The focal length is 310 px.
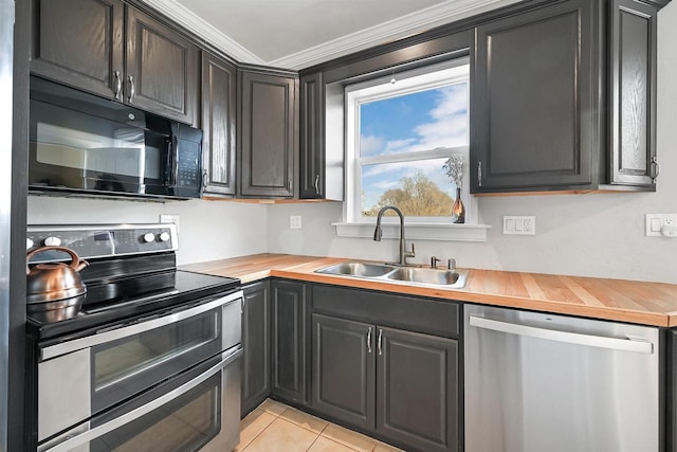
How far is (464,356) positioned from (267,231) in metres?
1.96

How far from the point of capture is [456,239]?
1.99 metres

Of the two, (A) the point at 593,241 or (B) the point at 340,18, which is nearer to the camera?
(A) the point at 593,241

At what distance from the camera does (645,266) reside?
5.11 feet

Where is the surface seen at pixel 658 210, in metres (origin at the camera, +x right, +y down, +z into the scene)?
(1.60, -0.08, 1.53)

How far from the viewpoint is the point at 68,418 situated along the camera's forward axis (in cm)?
94

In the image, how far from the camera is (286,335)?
188 centimetres

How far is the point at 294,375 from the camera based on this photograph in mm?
1860

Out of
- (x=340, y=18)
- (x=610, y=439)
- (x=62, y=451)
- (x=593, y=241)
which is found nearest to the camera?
(x=62, y=451)

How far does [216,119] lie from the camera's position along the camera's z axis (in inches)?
75.9

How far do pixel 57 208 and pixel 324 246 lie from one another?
162 centimetres

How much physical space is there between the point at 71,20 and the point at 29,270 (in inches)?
39.5

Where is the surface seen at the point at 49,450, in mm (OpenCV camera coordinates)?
(-845, 655, 896)

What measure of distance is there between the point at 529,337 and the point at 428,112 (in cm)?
157

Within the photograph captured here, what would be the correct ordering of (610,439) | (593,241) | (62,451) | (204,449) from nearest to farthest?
(62,451)
(610,439)
(204,449)
(593,241)

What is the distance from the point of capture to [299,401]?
1.85m

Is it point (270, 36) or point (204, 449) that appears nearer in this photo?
point (204, 449)

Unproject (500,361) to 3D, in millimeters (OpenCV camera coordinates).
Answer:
(689, 575, 1301)

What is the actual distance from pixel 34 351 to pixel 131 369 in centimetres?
31

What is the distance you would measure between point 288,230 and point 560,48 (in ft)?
6.95

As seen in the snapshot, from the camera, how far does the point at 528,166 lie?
1.51m

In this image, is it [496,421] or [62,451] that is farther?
[496,421]

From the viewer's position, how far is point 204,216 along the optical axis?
223cm
